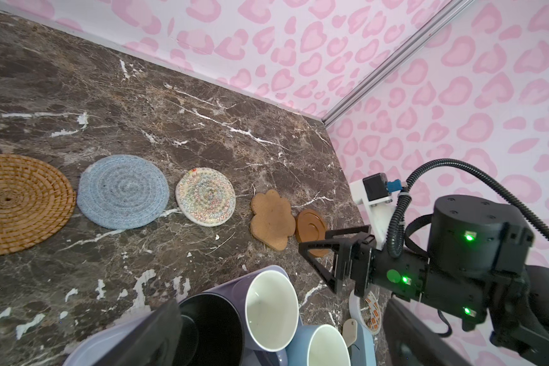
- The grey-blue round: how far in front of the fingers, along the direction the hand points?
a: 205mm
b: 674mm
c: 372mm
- a
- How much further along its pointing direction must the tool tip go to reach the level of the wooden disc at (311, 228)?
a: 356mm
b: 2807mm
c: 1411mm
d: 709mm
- a
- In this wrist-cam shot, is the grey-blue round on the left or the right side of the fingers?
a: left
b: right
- a
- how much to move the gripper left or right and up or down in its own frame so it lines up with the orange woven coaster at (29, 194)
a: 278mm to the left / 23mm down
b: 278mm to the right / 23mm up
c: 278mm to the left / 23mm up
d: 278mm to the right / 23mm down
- a
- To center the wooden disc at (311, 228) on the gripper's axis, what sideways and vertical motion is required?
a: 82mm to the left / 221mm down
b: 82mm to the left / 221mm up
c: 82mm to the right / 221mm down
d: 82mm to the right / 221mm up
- c
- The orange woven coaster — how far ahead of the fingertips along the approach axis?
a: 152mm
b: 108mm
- a
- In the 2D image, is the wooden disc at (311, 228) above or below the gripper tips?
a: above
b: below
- a
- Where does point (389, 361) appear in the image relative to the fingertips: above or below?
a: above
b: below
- b
